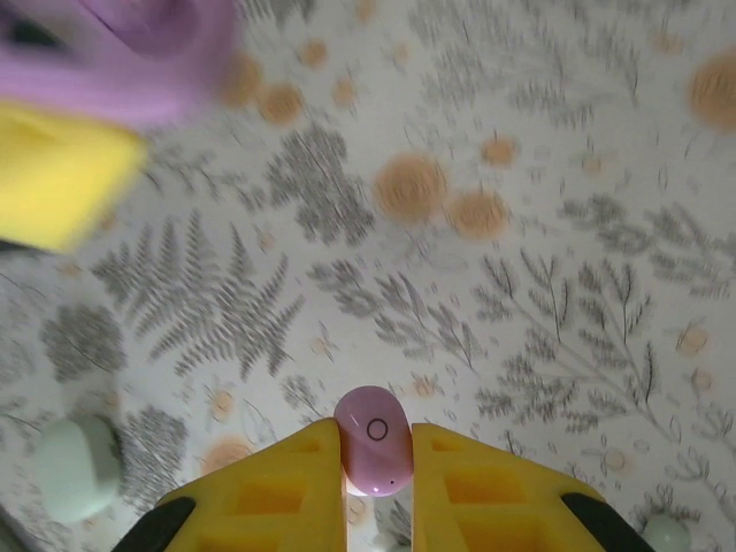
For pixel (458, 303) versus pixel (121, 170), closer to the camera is pixel (121, 170).
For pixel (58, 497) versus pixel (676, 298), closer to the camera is pixel (676, 298).
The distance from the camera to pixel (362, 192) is 10.5 in.
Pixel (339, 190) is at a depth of 10.7 in.
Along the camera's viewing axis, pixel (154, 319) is 11.3 in out.
